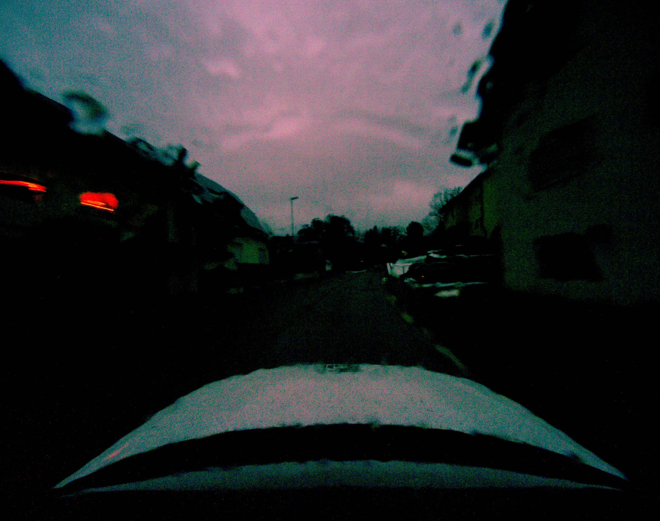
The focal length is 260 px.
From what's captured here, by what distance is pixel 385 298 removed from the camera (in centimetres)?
1124

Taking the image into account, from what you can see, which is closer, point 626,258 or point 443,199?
point 626,258

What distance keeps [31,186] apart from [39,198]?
0.44 metres

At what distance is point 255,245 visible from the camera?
23.4m

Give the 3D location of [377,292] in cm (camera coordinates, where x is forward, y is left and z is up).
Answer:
(1415, -257, -171)

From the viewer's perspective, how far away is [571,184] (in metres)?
6.37

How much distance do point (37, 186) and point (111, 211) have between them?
9.63ft

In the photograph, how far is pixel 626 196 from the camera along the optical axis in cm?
516

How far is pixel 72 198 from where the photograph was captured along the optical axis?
29.5ft

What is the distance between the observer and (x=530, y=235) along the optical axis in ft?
25.6

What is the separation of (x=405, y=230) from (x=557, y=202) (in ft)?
153

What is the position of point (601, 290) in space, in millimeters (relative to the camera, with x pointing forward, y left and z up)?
(5719, -6100, -665)

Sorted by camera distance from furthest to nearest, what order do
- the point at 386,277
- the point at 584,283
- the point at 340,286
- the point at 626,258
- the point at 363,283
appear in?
the point at 386,277, the point at 363,283, the point at 340,286, the point at 584,283, the point at 626,258

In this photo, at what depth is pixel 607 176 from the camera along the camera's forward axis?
5524 mm

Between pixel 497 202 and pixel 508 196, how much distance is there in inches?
21.3

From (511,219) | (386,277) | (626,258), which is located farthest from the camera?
(386,277)

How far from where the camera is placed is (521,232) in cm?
819

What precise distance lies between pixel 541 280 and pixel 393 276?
1753 cm

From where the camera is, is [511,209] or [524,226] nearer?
[524,226]

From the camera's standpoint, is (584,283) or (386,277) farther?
(386,277)

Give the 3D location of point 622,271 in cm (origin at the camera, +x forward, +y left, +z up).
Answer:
(528, -607, -24)

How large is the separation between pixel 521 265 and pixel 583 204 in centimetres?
260

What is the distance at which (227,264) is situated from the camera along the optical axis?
1641 cm
